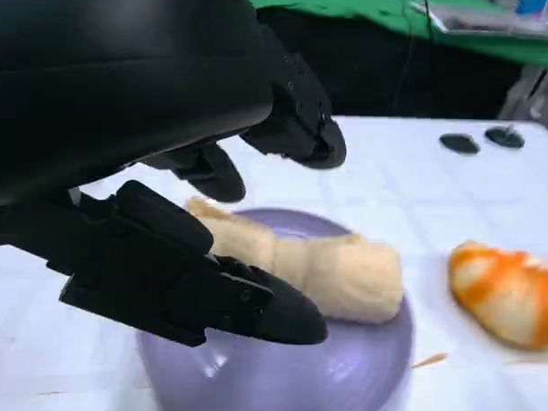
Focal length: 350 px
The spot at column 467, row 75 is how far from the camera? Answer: 0.742 metres.
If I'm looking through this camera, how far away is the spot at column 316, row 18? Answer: 0.685 metres.
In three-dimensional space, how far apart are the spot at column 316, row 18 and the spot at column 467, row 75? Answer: 0.349 metres.
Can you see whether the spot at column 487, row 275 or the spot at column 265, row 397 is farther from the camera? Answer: The spot at column 487, row 275.
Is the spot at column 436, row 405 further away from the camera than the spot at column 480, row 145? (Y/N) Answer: N.
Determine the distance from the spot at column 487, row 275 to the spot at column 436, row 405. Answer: 0.113 metres.
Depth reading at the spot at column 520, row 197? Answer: 0.421 metres.
